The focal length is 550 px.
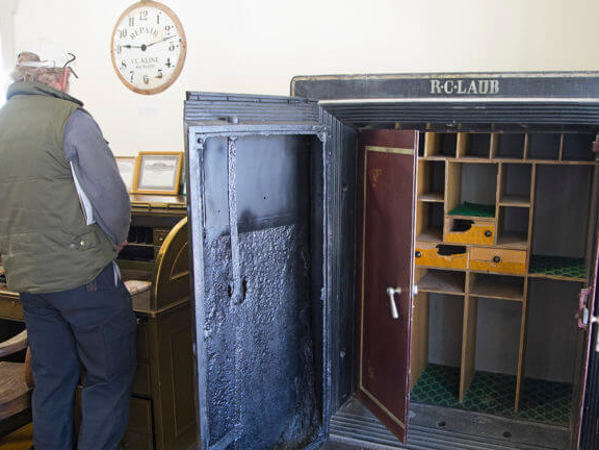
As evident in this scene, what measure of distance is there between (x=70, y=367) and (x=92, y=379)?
0.11m

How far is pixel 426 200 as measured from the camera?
2.97m

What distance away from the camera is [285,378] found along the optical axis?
2.29 metres

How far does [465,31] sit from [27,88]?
6.62 ft

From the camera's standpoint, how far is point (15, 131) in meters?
2.20

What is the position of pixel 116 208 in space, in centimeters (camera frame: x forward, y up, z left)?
(230, 7, 75)

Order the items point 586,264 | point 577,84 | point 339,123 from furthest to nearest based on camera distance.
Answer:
point 586,264 → point 339,123 → point 577,84

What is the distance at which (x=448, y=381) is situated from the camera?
3211 millimetres

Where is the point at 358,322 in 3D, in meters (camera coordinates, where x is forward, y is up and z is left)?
(2.64, -0.47, -0.29)

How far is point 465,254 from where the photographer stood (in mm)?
2942

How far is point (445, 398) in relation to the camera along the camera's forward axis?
9.80ft

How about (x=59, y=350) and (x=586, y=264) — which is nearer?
(x=59, y=350)

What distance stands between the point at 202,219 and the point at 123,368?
100cm

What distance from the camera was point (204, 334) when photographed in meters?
1.82

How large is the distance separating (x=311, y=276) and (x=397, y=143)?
672 millimetres

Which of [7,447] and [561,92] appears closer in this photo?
[561,92]

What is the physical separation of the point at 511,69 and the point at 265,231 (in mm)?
1511

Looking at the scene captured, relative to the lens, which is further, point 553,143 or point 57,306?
point 553,143

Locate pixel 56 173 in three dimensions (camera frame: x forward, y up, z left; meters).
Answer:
(2.19, 0.20, 0.95)

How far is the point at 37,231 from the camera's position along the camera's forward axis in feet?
7.28

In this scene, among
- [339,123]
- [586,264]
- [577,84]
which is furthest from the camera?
[586,264]

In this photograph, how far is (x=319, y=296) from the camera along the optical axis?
2313 mm

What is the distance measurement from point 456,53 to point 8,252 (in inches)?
88.6
